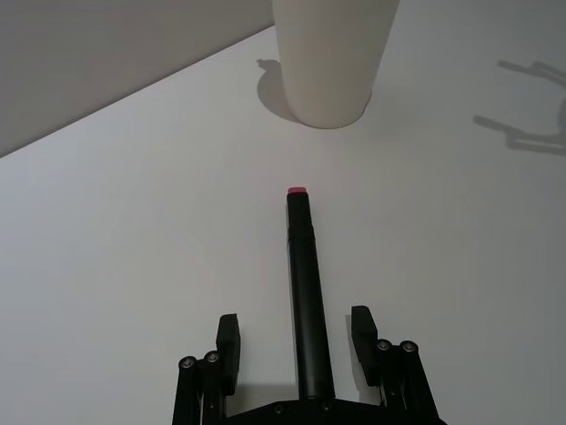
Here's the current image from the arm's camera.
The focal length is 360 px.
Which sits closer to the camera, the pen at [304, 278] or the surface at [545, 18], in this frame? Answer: pen at [304, 278]
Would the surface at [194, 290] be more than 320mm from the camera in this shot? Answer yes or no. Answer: no
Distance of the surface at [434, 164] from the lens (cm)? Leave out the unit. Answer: 24.5
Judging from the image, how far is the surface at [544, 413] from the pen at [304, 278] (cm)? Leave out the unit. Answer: 12.0
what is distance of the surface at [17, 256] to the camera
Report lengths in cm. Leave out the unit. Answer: 19.9
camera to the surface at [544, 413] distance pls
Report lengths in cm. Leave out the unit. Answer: 15.8
